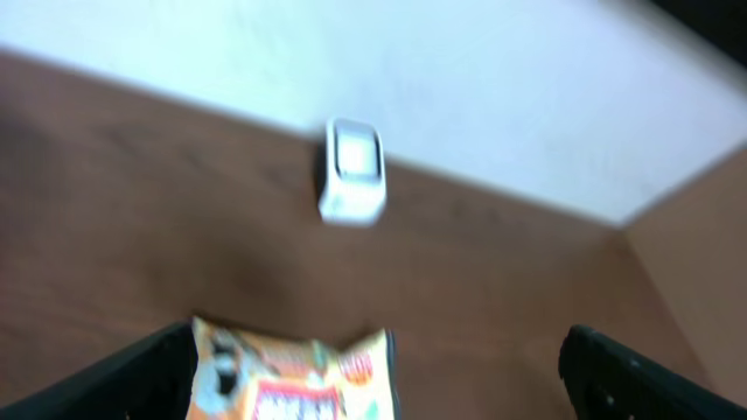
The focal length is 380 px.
How much more forward travel do the fingers need to be level with the bag at pixel <293, 373>?
(a) 67 millimetres (b) 39 millimetres (c) 192 millimetres (d) 113 millimetres
Answer: (c)
By how much, and which way, is the bag at pixel <293, 373> off to the side of the gripper?
(a) 80 millimetres to the left (b) 80 millimetres to the right
Answer: (a)
what sideways move puts the gripper in line with the scanner at pixel <353, 169>?
(a) 31 millimetres to the right (b) 31 millimetres to the left
Answer: (b)
Tell me the along-axis distance from the gripper's tips to the scanner at pixel <353, 169>.
(a) 422 millimetres (b) 202 millimetres (c) 1846 millimetres (d) 883 millimetres
Answer: (a)
